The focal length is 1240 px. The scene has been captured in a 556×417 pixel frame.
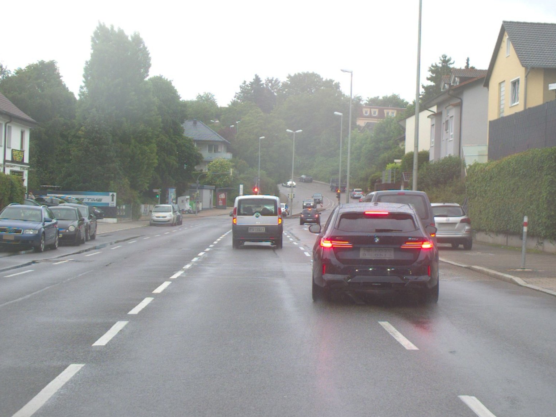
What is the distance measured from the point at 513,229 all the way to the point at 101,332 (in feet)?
97.6

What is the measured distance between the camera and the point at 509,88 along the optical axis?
71.8m

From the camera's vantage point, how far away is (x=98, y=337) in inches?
548

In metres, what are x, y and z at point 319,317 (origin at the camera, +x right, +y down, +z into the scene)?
(0.59, 1.52, 17.45)

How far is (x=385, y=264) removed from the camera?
17497 millimetres

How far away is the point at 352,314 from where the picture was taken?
1747cm

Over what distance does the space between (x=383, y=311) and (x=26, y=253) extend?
72.1 feet

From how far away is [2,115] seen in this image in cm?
7368

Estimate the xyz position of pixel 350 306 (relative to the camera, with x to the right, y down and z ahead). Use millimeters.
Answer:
(1046, 1408, 17961)

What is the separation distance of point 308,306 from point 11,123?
61.8 meters

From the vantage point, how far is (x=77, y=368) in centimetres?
1140

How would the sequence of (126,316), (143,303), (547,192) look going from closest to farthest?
1. (126,316)
2. (143,303)
3. (547,192)

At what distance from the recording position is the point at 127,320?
51.8 feet

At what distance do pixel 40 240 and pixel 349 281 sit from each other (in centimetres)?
2194

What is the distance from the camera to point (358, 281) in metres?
17.5

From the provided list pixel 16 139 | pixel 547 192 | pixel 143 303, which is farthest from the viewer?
pixel 16 139

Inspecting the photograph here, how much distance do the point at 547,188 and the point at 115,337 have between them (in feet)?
83.8

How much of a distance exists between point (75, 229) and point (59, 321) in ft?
94.5

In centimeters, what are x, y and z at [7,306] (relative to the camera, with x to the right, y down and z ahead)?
(-390, 140, 1785)

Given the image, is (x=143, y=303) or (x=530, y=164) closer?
(x=143, y=303)

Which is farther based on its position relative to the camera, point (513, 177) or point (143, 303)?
point (513, 177)

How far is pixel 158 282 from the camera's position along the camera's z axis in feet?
76.1

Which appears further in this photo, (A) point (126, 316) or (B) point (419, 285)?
(B) point (419, 285)
